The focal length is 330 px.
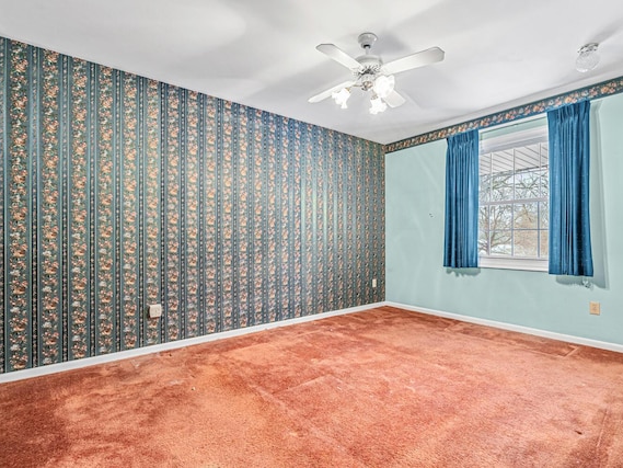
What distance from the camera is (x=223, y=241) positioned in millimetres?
3416

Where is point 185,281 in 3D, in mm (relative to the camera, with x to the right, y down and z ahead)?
(-1186, 445, 3154)

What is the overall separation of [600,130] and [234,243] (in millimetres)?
3616

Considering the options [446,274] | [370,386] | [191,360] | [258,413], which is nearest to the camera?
[258,413]

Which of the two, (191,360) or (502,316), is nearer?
(191,360)

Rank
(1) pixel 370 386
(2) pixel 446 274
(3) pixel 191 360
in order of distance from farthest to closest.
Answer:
(2) pixel 446 274 > (3) pixel 191 360 > (1) pixel 370 386

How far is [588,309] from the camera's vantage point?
10.1 ft

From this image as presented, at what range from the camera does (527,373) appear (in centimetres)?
246

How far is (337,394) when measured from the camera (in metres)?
2.14

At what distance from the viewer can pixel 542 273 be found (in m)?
3.41

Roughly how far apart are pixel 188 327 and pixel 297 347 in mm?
1048

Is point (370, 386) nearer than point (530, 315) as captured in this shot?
Yes

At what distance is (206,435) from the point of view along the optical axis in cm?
170

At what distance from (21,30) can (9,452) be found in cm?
257

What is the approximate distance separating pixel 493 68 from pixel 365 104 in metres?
1.20

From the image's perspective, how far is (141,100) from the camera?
2.94 meters

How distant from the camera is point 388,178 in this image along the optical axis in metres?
5.01

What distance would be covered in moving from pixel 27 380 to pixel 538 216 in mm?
4719

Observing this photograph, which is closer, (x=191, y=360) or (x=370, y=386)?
(x=370, y=386)

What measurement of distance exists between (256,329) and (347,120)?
2.63 meters

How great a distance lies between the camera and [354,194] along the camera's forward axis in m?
4.63

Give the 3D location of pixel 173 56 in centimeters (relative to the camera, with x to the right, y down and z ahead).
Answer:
(-107, -138, 260)

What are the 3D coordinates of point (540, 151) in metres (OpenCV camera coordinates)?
(2.44, -0.87, 3.53)
